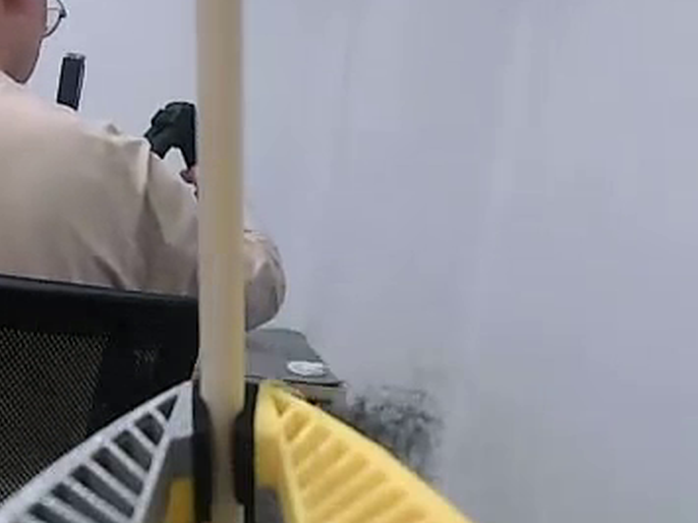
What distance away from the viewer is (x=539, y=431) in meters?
1.28

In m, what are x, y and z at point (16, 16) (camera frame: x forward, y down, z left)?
(0.801, -0.227, 0.307)

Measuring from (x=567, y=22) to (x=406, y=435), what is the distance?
726 mm

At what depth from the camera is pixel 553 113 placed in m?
1.41

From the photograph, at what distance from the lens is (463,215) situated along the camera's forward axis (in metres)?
1.55

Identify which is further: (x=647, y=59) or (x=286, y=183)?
(x=286, y=183)

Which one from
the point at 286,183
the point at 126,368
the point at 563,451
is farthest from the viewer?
the point at 286,183

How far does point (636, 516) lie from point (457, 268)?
21.45 inches

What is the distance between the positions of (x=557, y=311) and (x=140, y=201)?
743mm

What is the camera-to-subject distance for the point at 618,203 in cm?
124.4

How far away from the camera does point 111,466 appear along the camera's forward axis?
0.11m

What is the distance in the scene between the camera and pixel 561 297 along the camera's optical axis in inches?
51.23

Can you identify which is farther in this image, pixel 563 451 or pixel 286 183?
pixel 286 183

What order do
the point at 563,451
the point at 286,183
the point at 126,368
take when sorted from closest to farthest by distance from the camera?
the point at 126,368
the point at 563,451
the point at 286,183

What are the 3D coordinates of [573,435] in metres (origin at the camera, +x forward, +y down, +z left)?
(1.221, 0.229, -0.294)

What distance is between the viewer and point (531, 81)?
1475mm

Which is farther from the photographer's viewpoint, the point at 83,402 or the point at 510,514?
the point at 510,514

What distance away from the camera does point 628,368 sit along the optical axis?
45.72 inches

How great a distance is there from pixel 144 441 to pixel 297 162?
191.0 cm

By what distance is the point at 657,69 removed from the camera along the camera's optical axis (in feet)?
4.07

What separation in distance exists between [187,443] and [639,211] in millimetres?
1163

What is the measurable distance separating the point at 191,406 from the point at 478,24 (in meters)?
1.59

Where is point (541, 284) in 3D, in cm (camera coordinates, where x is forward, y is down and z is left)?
(134.3, 3.3, -28.1)
